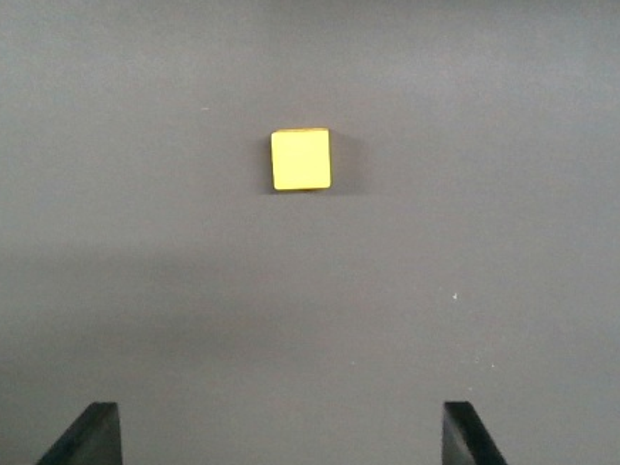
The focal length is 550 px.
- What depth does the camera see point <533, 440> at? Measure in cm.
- 59 cm
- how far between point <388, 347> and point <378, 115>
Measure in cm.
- 24 cm
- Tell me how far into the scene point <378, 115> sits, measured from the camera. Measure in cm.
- 52 cm
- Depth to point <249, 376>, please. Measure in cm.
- 59 cm
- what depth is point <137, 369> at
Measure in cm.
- 59 cm
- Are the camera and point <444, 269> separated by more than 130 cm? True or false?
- false
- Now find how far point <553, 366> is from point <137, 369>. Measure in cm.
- 44 cm
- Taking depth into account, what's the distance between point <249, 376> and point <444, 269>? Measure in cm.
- 23 cm
